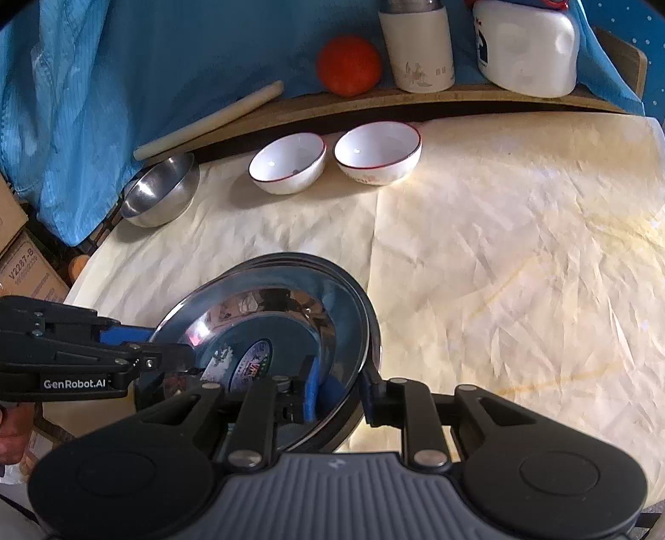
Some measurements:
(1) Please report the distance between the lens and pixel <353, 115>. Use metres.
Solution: 0.338 m
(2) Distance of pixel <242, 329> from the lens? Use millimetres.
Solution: 202 mm
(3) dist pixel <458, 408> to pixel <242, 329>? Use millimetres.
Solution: 155 mm
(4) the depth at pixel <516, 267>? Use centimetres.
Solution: 20.9 cm
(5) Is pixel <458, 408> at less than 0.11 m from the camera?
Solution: yes
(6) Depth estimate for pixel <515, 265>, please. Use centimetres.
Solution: 21.0 cm
